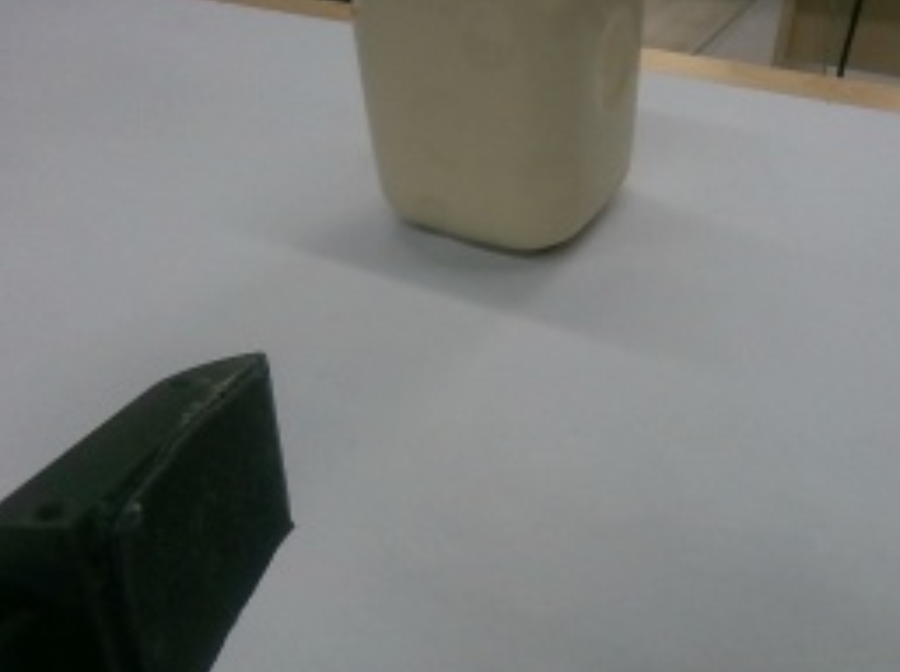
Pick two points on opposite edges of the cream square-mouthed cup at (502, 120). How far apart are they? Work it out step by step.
Real size: about 9.6 cm
Opposite edges: (369, 120), (635, 120)
Size in pixels = 635 - 369 = 266 px
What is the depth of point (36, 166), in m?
0.336
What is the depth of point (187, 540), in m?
0.071
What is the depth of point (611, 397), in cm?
22.3
